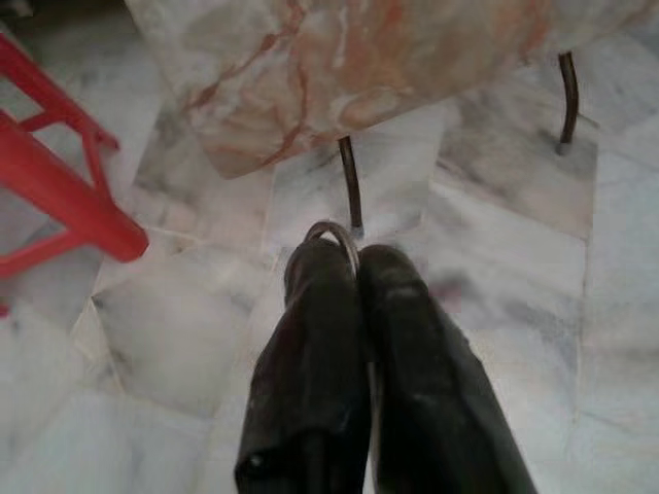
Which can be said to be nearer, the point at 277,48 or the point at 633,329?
the point at 277,48

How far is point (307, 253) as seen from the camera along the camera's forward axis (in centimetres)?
8.8

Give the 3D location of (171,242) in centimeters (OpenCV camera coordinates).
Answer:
(-32.1, 0.4, 86.1)

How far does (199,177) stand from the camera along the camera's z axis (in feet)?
3.021

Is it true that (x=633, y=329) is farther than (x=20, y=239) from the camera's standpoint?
No

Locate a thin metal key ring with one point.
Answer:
(334, 230)

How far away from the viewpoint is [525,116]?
918 mm

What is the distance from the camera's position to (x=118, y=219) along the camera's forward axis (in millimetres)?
787

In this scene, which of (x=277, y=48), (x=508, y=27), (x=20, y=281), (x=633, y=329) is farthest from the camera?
(x=20, y=281)

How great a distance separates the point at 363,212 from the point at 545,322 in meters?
0.392

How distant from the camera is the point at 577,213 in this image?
82.5 centimetres

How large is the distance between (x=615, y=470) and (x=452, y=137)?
2.178 ft

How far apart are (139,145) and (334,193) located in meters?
0.478

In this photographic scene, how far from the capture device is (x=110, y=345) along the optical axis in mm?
781

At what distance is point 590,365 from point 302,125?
24.59 inches

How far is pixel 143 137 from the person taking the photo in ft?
3.219

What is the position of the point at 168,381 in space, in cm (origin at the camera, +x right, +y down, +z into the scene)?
(-28.3, 25.2, 74.1)

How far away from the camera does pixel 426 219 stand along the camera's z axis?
0.839 meters
